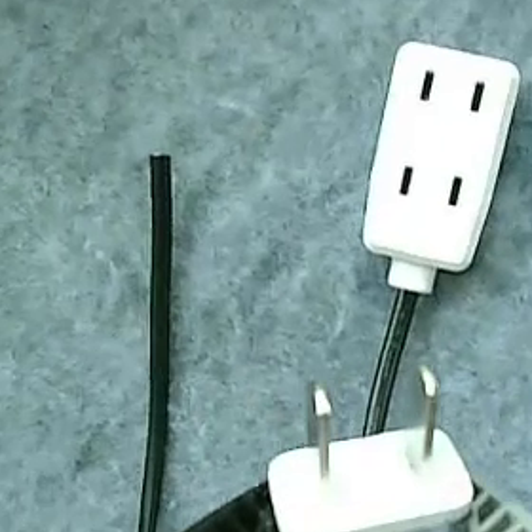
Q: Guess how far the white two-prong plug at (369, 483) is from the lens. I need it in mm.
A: 111 mm.
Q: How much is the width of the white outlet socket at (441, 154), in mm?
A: 29 mm.
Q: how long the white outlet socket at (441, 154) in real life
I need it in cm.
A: 5.0 cm.
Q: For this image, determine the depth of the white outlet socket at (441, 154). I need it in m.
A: 0.203 m.
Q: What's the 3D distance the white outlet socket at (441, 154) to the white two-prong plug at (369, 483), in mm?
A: 115 mm.
